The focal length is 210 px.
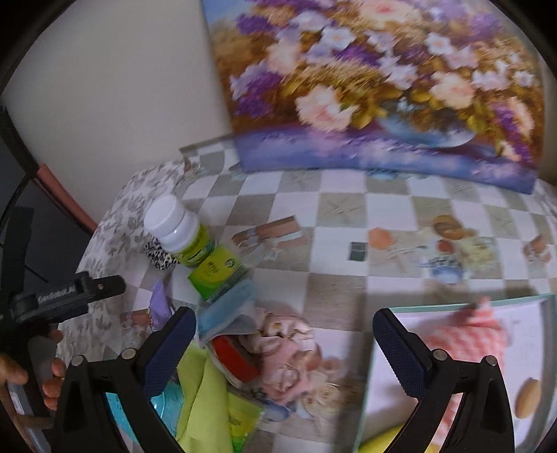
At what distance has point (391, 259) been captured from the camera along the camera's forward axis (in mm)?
220

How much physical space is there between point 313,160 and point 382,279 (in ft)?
0.686

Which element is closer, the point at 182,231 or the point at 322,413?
the point at 322,413

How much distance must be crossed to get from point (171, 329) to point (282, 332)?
130 millimetres

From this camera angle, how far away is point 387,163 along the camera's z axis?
28.2 cm

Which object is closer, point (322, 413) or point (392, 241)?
point (322, 413)

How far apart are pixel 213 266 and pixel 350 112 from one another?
27.8 cm

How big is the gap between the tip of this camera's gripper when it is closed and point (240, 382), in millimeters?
97

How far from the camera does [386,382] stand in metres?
0.153

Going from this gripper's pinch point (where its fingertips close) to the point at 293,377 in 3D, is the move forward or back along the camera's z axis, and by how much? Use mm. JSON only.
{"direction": "forward", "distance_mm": 39}

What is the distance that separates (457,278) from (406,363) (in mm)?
192

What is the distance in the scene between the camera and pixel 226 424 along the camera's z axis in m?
0.145

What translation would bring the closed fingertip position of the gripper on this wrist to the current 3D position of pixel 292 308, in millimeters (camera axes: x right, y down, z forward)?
(10, 31, 93)

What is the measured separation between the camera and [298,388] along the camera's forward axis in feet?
0.541

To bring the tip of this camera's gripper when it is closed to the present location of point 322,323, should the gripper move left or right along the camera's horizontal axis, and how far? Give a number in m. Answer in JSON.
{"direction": "right", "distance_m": 0.040}

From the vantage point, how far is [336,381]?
0.171 metres

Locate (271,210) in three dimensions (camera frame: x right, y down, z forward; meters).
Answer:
(-0.016, -0.050, 0.303)

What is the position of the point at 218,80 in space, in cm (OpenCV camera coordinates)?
(-12.7, -32.9, 31.9)

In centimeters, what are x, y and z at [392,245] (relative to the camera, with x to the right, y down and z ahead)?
(13.0, 0.0, 22.8)

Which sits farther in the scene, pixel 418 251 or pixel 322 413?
pixel 418 251

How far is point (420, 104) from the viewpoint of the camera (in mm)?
202

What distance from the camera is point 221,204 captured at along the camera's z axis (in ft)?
1.115

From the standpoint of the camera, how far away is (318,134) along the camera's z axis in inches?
11.22

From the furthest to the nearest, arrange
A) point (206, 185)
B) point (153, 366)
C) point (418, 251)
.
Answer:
point (206, 185) > point (418, 251) > point (153, 366)

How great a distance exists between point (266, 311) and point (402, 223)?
7.71 inches

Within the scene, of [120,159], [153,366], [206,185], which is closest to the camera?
[153,366]

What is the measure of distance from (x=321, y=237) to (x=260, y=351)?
149 mm
